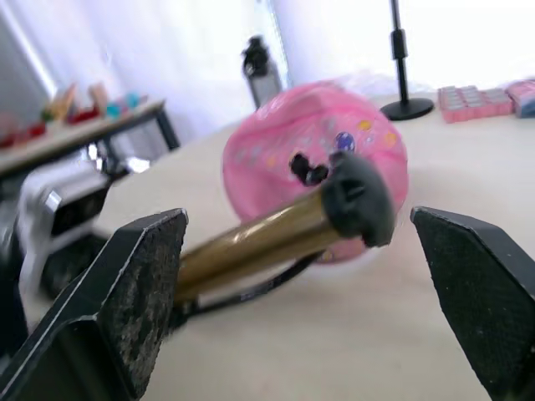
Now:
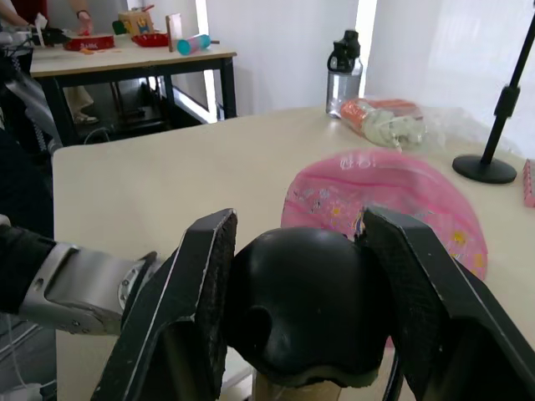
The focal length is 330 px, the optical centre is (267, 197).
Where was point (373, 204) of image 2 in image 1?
[298, 139]
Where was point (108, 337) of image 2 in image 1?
hidden
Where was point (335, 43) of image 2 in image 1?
[245, 52]
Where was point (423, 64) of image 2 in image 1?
[327, 47]
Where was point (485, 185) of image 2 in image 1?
[410, 120]
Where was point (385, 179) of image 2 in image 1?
[300, 112]
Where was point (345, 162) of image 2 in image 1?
[261, 112]
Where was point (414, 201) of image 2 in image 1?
[327, 118]
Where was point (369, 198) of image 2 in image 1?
[294, 136]
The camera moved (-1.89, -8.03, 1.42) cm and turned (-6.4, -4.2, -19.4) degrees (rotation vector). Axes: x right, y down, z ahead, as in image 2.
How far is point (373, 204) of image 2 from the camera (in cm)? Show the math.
In image 1: (298, 139)
Lens distortion: small
Corrected for the turn = (298, 139) rotated by (6.4, 4.2, 19.4) degrees = (348, 118)
Shift in y = 118 - 204 = -86 px
Pixels from centre = 118 - 197 = -79 px
Depth = (focal length * move down - pixels from centre * move ahead) / shift = (330 * (-8.03) - (-79) * 1.42) / (-86) = (-2649.9 - (-112.18)) / (-86) = -2537.72 / (-86) = 29.5 cm
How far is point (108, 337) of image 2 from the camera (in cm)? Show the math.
In image 1: hidden, so can't triangulate
Estimated depth: about 30.2 cm
